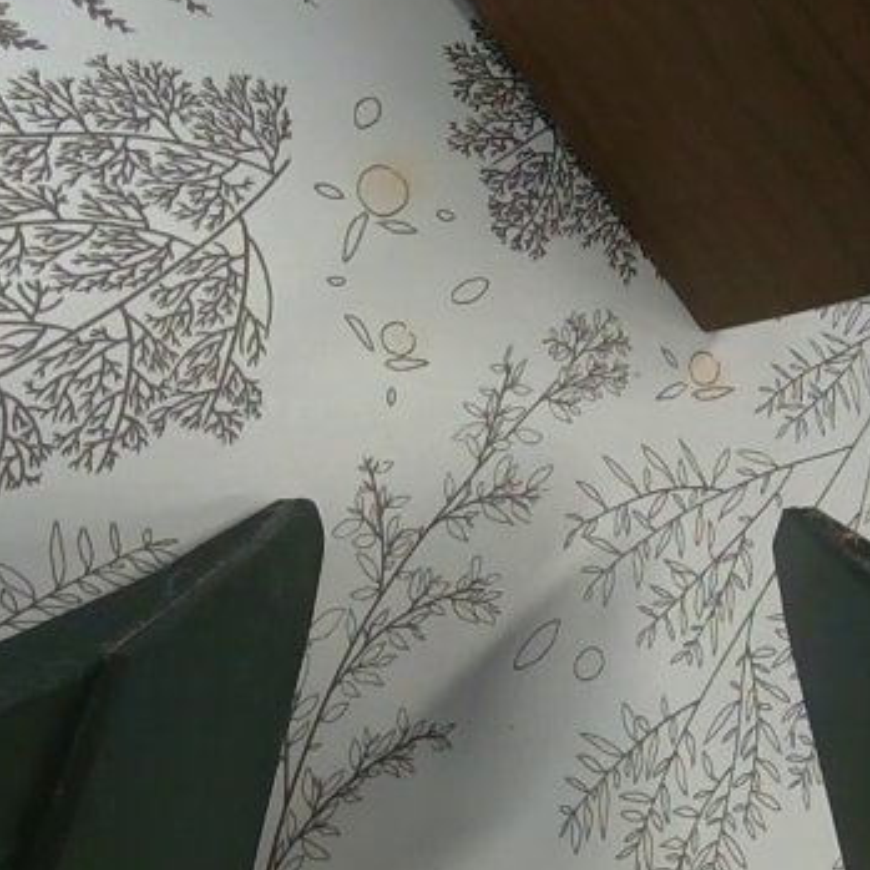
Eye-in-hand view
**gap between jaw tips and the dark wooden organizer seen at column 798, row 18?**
8.2 centimeters

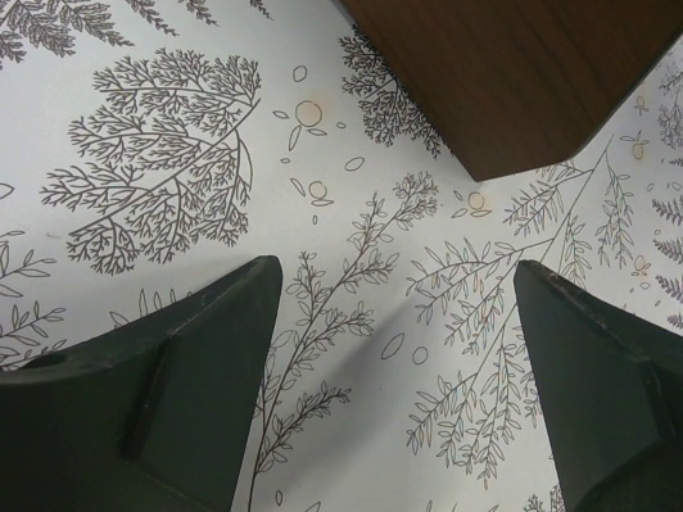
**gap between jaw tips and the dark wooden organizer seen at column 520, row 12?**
8.0 centimeters

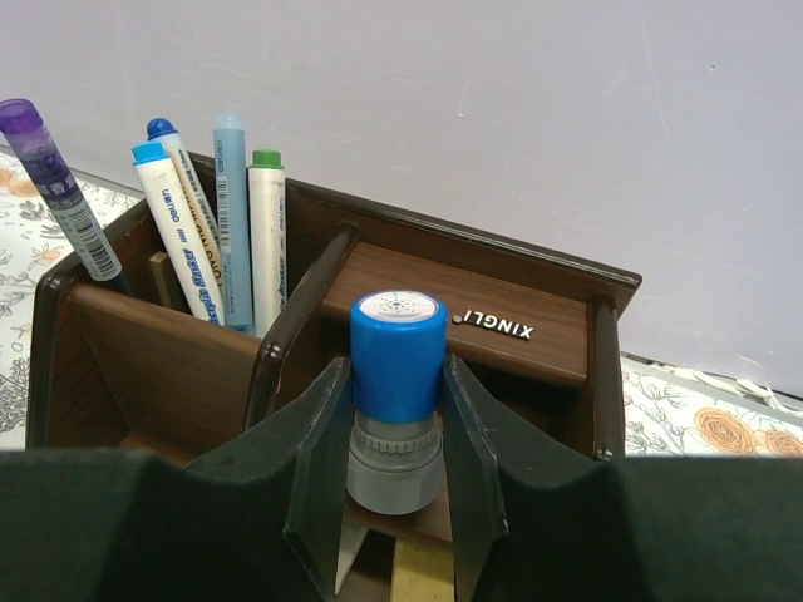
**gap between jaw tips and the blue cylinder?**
2.5 centimeters

